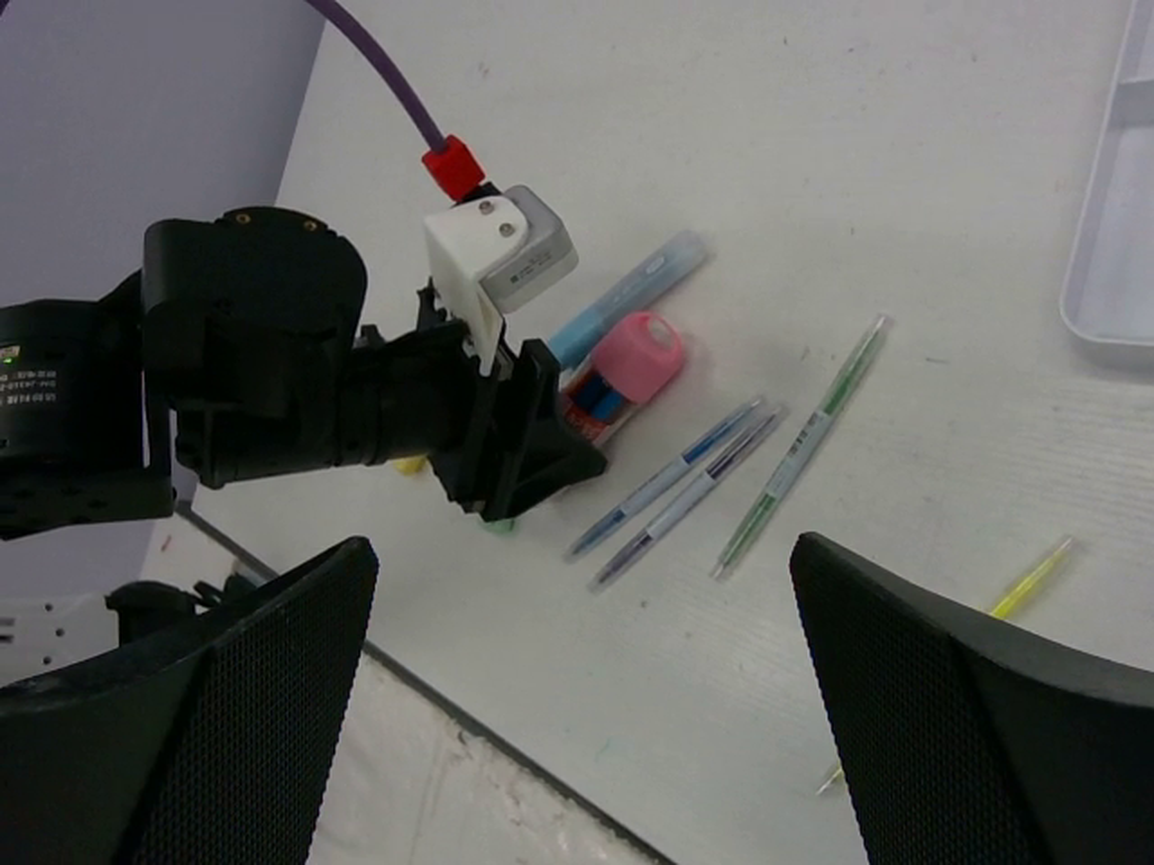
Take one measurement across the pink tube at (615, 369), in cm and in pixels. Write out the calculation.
Physical size ≈ 4.1 cm
Edge pixels: (593, 347), (648, 402)
Apparent size = √((648 − 593)² + (402 − 347)²) = 78 px
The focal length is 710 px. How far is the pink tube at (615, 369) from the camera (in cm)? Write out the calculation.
Depth = focal length × physical size ÷ apparent size = 710 × 4.1 ÷ 78 = 37.3 cm
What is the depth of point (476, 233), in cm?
27.8
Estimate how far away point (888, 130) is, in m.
0.351
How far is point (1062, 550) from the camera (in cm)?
27.7
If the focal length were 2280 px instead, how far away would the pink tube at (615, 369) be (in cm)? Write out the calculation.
Depth = focal length × physical size ÷ apparent size = 2280 × 4.1 ÷ 78 = 119.8 cm
